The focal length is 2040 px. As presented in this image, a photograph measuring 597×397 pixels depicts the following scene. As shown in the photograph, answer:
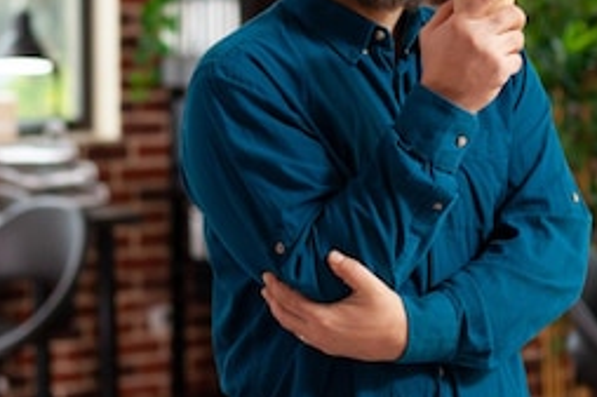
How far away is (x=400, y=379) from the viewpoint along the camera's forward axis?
2288 mm

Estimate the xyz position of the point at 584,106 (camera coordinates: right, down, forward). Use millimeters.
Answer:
(832, -267, 5930)

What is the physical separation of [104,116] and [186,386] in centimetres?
98

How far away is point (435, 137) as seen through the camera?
2138 mm

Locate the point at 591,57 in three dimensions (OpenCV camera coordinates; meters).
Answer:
(0.81, -0.39, 5.61)

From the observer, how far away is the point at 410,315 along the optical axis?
2.20 meters

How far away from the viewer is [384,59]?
2337 mm

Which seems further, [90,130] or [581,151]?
[90,130]

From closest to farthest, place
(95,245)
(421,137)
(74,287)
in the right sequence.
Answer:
(421,137), (74,287), (95,245)

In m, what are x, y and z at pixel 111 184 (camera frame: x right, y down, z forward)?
(-0.64, -0.05, 6.98)

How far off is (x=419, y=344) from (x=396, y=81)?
12.7 inches

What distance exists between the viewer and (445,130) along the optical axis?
213cm

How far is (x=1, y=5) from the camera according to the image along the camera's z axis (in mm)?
6979

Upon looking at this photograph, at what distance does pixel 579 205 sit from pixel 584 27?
3136 millimetres

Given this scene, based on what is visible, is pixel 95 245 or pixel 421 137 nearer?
pixel 421 137

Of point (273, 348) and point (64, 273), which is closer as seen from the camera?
point (273, 348)

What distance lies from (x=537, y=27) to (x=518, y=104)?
10.8 feet

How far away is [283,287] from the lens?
2.22 meters

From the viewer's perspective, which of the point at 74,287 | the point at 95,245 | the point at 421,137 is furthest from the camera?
the point at 95,245

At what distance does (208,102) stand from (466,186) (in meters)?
0.31

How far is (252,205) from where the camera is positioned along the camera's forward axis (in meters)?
2.24

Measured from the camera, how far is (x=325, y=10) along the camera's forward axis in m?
2.32

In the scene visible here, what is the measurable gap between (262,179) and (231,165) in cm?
5
